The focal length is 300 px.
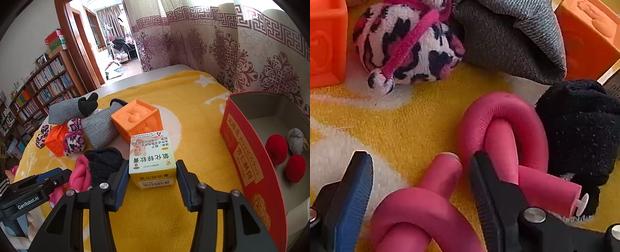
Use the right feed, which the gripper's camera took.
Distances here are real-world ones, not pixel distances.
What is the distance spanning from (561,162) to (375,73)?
103mm

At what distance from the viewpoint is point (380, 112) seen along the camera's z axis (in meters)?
0.149

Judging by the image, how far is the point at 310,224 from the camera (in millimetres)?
73

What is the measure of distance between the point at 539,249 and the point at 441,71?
0.326 ft

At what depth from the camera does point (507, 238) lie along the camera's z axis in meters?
0.078

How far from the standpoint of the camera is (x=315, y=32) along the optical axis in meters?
0.113

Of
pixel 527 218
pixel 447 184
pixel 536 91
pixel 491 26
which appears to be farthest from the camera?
pixel 536 91

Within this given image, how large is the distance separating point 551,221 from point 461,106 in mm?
100

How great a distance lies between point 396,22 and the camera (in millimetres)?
127

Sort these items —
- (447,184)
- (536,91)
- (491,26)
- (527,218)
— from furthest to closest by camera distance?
(536,91) > (491,26) > (447,184) > (527,218)

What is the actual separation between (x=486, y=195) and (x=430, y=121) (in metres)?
0.072

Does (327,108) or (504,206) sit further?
(327,108)

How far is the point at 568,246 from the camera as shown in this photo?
0.072 metres

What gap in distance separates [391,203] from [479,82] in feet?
0.333

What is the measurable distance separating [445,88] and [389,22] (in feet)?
0.186

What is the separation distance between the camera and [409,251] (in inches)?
3.99

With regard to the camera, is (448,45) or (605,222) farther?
(605,222)

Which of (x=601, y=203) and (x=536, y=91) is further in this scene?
(x=536, y=91)

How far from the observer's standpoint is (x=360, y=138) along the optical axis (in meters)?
0.139

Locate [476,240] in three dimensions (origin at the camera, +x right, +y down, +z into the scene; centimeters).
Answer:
(0.5, 4.3, 10.6)

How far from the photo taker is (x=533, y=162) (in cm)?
14.8

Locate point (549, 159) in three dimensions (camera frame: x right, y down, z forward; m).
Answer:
(0.045, 0.018, 0.153)

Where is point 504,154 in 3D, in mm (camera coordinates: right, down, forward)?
(18, 13, 134)
